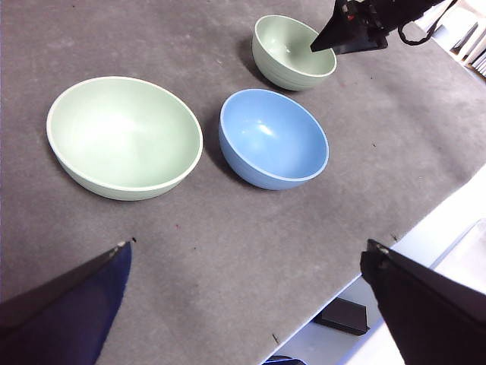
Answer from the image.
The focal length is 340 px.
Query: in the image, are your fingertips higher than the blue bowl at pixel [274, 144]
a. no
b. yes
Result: a
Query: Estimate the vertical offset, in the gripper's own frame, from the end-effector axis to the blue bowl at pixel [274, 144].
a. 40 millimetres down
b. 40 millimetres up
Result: a
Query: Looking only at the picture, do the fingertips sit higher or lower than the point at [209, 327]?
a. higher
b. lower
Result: a
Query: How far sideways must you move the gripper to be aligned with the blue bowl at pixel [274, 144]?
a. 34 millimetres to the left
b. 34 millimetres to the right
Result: b
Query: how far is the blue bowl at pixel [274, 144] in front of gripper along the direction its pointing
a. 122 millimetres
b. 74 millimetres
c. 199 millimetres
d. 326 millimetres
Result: d
